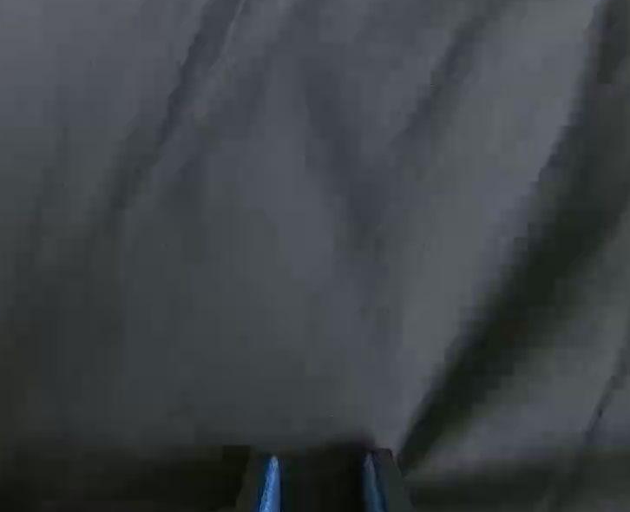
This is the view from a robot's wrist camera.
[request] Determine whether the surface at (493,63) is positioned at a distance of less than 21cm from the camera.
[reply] yes
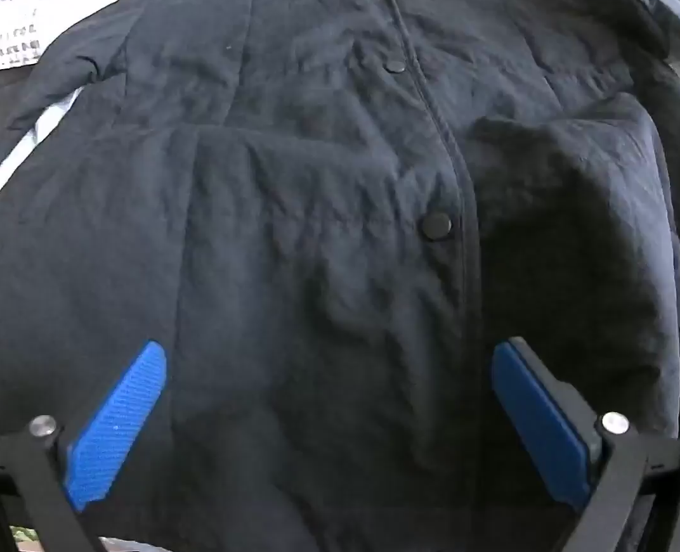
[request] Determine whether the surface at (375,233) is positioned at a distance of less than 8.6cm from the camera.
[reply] no
